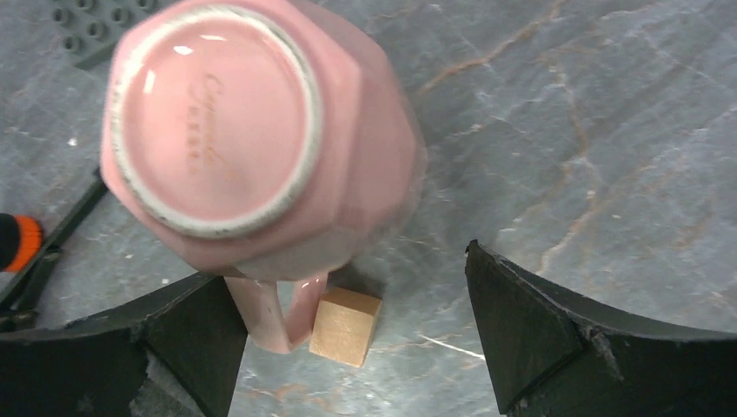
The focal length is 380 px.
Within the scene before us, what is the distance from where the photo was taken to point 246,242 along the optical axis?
0.073 meters

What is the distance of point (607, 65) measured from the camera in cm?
16.4

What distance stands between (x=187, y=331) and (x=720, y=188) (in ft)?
0.683

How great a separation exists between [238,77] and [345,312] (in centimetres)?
11.6

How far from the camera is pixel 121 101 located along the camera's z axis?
70 mm

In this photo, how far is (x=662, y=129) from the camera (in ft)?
0.527

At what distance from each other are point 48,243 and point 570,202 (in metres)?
0.258

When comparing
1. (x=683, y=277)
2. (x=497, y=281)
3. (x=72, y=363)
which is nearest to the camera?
(x=72, y=363)

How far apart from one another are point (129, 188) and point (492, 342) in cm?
10.9

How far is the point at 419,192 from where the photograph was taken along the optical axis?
0.179 meters

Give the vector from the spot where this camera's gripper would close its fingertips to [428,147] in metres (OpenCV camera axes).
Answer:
(0.031, -0.046, 0.029)

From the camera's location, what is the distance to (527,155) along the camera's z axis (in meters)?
0.171

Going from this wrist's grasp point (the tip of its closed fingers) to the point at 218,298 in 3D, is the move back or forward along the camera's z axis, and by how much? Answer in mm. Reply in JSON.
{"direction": "back", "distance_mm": 42}

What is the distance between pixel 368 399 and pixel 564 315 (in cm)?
13.7

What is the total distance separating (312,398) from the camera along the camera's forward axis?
0.631 ft

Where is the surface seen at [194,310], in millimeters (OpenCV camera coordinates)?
(-43, 25, 93)

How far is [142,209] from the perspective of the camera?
0.073 meters

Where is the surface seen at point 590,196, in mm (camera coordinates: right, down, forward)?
(100, -6, 167)

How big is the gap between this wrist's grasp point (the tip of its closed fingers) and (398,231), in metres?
0.037

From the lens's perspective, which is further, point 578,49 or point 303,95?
point 578,49

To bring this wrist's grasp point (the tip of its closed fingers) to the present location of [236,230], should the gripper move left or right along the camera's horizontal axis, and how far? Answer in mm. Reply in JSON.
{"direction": "left", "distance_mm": 23}

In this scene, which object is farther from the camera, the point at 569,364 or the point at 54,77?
the point at 54,77

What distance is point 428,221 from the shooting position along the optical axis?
179mm

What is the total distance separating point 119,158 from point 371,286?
0.437ft

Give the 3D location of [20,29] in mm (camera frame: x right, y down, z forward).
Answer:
(-200, -104, 216)

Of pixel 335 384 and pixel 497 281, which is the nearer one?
pixel 497 281

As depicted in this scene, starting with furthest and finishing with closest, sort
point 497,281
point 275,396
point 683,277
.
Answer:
point 275,396, point 683,277, point 497,281
